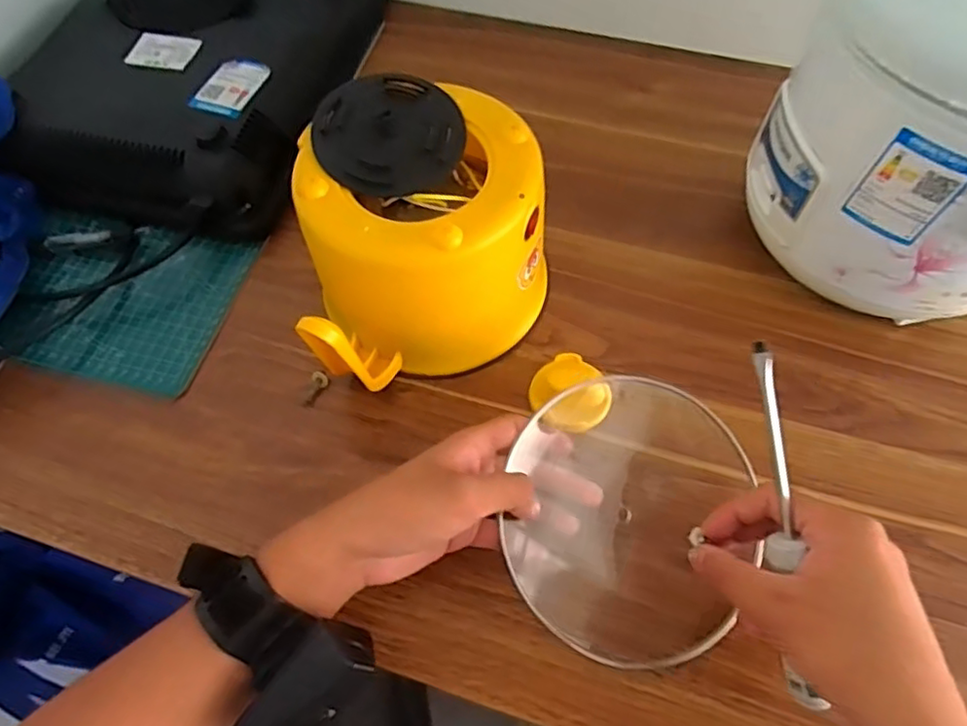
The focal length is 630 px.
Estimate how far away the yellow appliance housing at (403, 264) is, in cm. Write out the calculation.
Edges: (381, 75), (381, 390)
Physical size ≈ 21.4 cm
Size in pixels = 390 − 75 = 315 px
Distance from the camera = focal length × physical size ÷ size in pixels = 630 × 21.4 ÷ 315 = 42.8 cm
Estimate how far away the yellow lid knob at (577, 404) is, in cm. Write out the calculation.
Edges: (543, 365), (598, 424)
Physical size ≈ 5.5 cm
Size in pixels = √((598 − 543)² + (424 − 365)²) = 81 px
Distance from the camera = focal length × physical size ÷ size in pixels = 630 × 5.5 ÷ 81 = 42.8 cm
